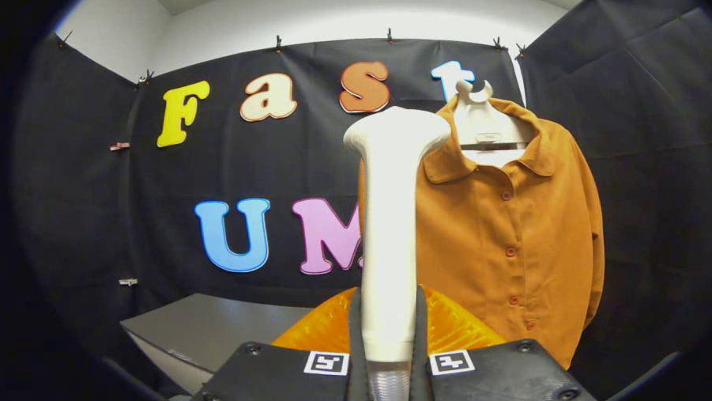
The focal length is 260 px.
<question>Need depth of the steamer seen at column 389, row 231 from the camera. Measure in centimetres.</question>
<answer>Looks like 12.8 centimetres.</answer>
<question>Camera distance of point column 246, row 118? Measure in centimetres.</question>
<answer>91.7 centimetres or so.</answer>
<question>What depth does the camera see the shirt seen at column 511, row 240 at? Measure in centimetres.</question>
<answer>About 34.0 centimetres.</answer>
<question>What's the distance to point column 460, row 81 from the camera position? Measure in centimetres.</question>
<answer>Depth: 38.7 centimetres.</answer>
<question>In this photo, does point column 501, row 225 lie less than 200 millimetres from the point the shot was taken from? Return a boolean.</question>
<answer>false</answer>
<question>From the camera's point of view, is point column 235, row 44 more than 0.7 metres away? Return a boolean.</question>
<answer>true</answer>
